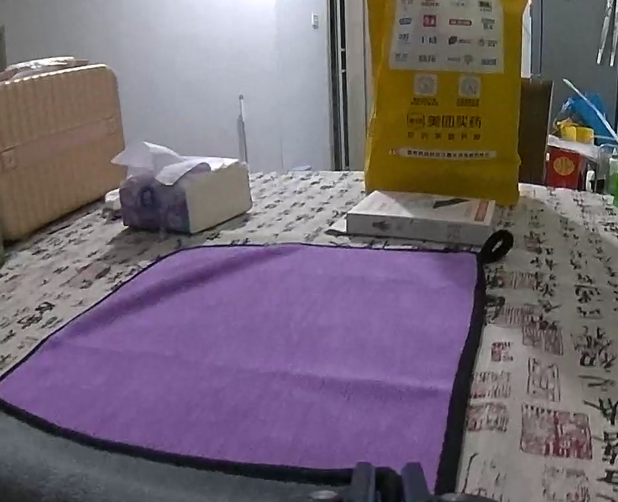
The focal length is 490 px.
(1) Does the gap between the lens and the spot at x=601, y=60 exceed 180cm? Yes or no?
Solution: yes
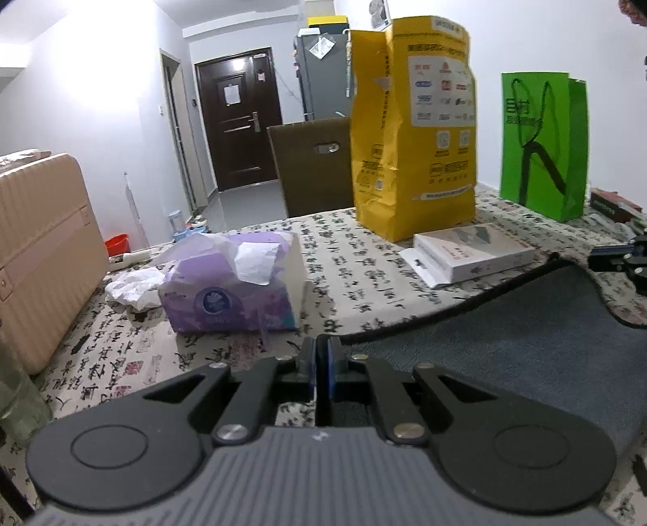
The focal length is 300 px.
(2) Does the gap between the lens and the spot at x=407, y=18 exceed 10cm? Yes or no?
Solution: yes
